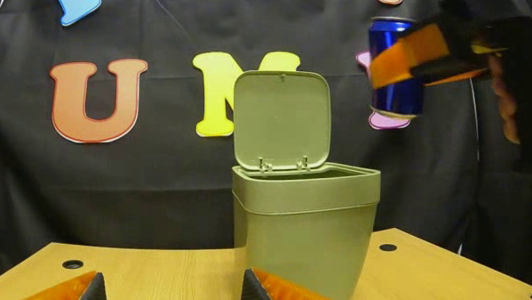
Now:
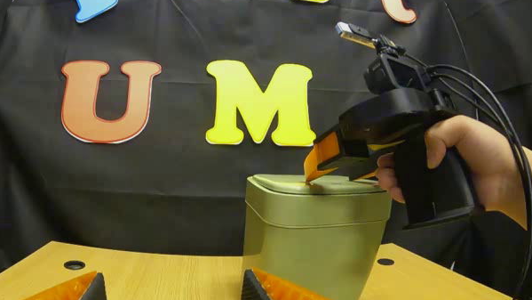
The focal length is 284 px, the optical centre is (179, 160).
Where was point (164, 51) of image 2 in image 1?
[150, 48]
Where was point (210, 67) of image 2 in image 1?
[197, 60]
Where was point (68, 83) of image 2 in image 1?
[57, 86]
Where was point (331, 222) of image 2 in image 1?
[318, 207]
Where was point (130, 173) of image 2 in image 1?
[123, 170]
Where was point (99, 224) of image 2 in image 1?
[96, 223]
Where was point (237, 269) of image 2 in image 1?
[232, 262]
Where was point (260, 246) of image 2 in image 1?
[246, 235]
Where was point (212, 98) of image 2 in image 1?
[200, 91]
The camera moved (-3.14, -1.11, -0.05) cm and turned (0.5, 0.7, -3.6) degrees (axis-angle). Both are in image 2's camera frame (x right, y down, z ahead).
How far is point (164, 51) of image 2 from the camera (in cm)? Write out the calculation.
In image 1: (150, 48)
Lens distortion: too large to triangulate
Estimated depth: about 81.2 cm
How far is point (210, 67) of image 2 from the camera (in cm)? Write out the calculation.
In image 1: (197, 60)
Lens distortion: too large to triangulate
Estimated depth: about 81.3 cm
